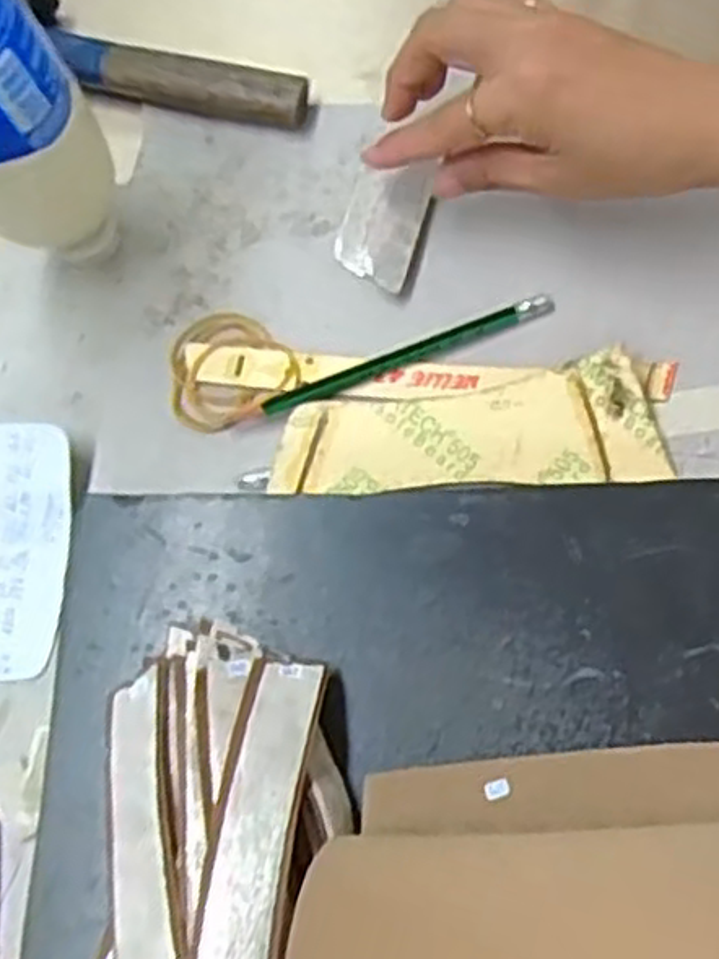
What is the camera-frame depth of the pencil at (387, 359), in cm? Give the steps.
Edge pixels: (260, 411), (553, 302)
Real span across the line of sight ≈ 13.3 cm
Apparent span = √((553 - 260)² + (411 - 302)²) = 313 px
Focal length ≈ 1030 px
Distance = focal length · real span / apparent span = 1030 · 13.3 / 313 = 43.8 cm
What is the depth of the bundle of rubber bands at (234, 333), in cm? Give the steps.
Edge pixels: (169, 373), (300, 373)
Real span across the line of sight ≈ 5.6 cm
Apparent span = 300 - 169 = 131 px
Distance = focal length · real span / apparent span = 1030 · 5.6 / 131 = 44.0 cm
